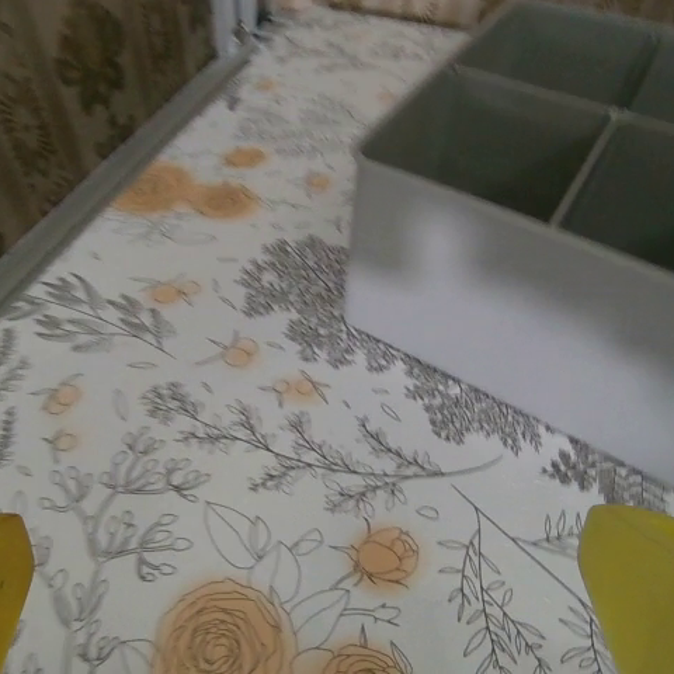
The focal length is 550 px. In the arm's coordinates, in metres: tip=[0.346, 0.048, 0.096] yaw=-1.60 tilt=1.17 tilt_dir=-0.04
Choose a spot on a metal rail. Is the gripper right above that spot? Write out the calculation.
Metal rail: pixel (23, 267)
Spot straight below the gripper: (298, 645)
Offset right in the image ≈ -0.132 m
Offset up in the image ≈ 0.162 m
Image right, in the arm's axes = (cos(yaw), sin(yaw)) = (cos(-1.60), sin(-1.60)) = (-0.029, -1.000)
Image up, in the arm's axes = (-sin(yaw), cos(yaw)) = (1.000, -0.029)
Move = offset right * image right + offset up * image up = -0.132 * (-0.029, -1.000) + 0.162 * (1.000, -0.029) = (0.166, 0.127) m
Goal = tip + move = (0.346, 0.048) + (0.166, 0.127) = (0.512, 0.175) m
Length of the move = sqrt(0.166^2 + 0.127^2) = 0.209 m
Lined up (within 0.02 m)? 0.209 >= 0.02, so no
